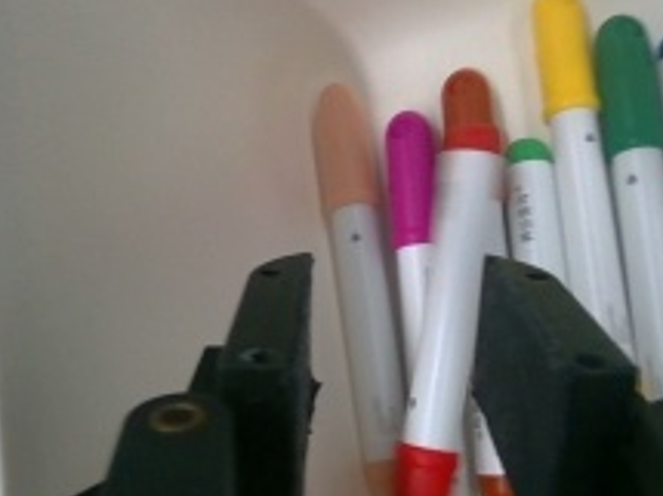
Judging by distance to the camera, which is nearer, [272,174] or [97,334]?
[97,334]

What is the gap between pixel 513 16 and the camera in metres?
0.222

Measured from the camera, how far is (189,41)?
0.552 ft

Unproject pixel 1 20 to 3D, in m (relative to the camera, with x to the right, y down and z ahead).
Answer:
(-0.053, -0.037, 0.108)

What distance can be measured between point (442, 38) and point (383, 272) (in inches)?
3.30

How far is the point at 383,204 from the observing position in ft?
0.722

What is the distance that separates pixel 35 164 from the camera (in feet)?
0.347

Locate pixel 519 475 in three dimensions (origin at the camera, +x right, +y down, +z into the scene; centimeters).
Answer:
(2.4, 2.9, 8.4)

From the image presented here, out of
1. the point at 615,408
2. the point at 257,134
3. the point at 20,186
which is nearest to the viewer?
the point at 615,408

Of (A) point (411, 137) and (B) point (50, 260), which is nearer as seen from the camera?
(B) point (50, 260)

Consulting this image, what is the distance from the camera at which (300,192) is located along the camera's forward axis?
207 millimetres

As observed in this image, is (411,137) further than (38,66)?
Yes

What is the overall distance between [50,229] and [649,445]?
0.287 feet

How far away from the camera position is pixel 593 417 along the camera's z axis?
7.1cm

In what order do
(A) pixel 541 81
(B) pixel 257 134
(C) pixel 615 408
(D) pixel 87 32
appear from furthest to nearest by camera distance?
1. (A) pixel 541 81
2. (B) pixel 257 134
3. (D) pixel 87 32
4. (C) pixel 615 408

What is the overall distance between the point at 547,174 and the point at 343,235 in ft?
0.212

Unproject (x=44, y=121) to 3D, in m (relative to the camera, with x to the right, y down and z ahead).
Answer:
(-0.048, -0.021, 0.111)

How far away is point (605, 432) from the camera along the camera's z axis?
0.235 feet

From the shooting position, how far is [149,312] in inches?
4.59

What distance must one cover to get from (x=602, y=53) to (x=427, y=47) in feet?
0.187

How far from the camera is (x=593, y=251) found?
19.4cm

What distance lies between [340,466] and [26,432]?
0.370ft

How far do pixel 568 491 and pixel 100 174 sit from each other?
0.092 metres
